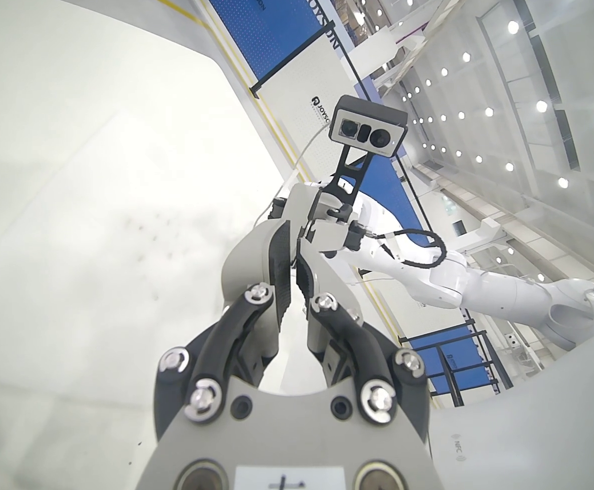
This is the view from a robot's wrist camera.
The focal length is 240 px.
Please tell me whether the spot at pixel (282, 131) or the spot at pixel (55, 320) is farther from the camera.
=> The spot at pixel (282, 131)
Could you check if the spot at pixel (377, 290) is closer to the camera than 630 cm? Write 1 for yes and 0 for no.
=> 1
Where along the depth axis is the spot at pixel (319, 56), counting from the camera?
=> 242 cm
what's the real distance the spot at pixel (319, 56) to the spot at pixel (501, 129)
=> 687 cm
